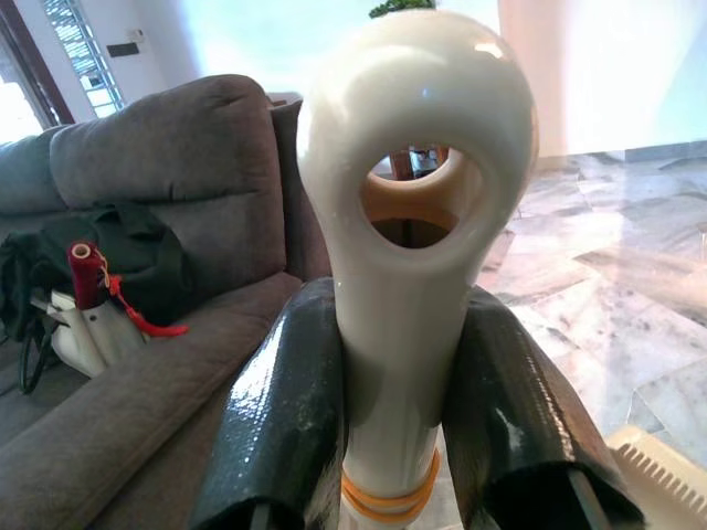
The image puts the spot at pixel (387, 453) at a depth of 88 millimeters.
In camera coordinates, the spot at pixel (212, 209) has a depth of 889 millimeters.
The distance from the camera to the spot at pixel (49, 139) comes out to 1178 millimeters.
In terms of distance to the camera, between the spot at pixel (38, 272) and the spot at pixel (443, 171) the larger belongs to the spot at pixel (38, 272).
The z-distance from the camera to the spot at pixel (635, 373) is 1158 millimeters.
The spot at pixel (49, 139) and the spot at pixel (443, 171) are 1417 millimeters apart.
